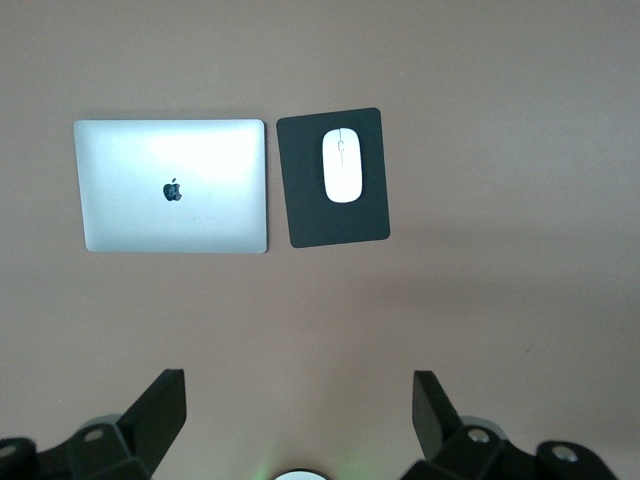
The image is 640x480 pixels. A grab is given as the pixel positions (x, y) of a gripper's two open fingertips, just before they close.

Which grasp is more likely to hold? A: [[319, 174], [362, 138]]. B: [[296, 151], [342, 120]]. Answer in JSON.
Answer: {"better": "A", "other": "slips"}

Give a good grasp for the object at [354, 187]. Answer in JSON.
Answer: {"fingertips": [[317, 166], [366, 165]]}

